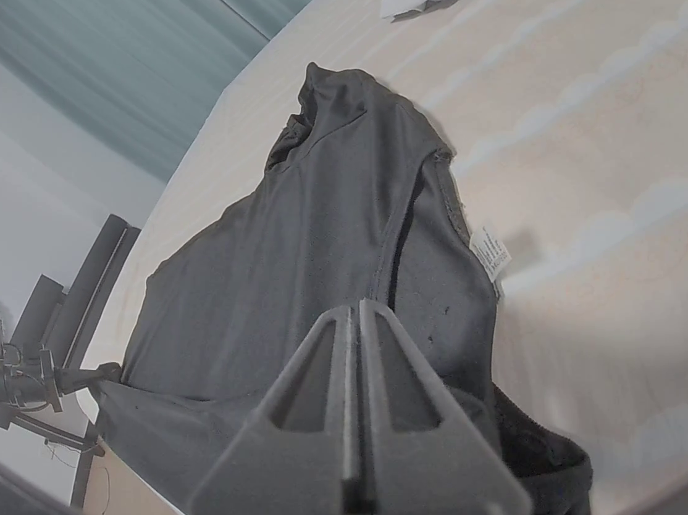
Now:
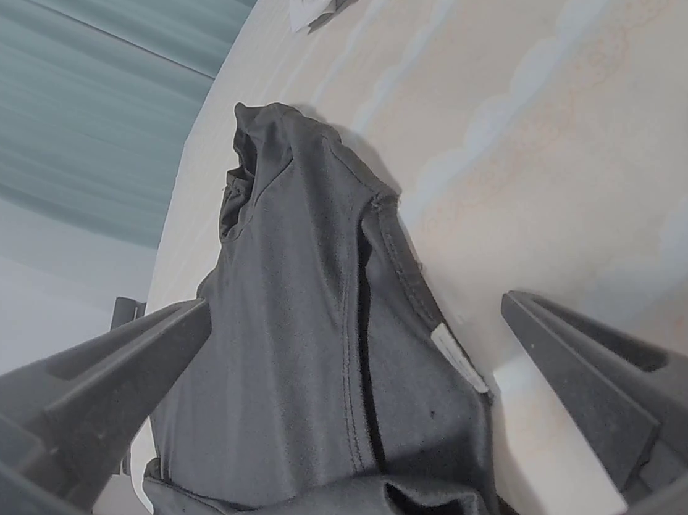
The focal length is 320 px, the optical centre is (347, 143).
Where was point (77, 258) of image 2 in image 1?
[85, 166]
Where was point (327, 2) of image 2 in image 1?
[421, 1]
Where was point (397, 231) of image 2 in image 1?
[448, 178]
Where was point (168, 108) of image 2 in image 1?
[217, 54]
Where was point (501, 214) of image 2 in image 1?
[531, 176]
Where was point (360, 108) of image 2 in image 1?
[433, 90]
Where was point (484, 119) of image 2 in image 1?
[533, 116]
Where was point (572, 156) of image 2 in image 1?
[588, 148]
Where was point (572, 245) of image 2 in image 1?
[575, 201]
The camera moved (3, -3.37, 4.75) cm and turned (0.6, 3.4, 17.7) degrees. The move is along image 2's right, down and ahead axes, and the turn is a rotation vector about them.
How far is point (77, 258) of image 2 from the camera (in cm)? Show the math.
In image 1: (85, 166)
Lens distortion: too large to triangulate
Depth by eye ≈ 180.5 cm
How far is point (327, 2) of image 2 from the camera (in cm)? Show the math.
In image 1: (421, 1)
Lens distortion: too large to triangulate
Depth by eye ≈ 28.2 cm
